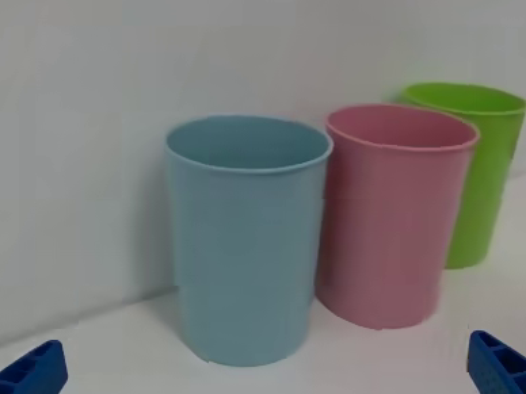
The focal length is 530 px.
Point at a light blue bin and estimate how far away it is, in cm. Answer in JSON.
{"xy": [246, 215], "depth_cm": 46.9}
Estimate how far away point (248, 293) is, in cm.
50.9
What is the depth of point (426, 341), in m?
0.590
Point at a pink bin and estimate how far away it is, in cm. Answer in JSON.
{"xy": [392, 194], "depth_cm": 53.9}
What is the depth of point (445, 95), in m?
0.782
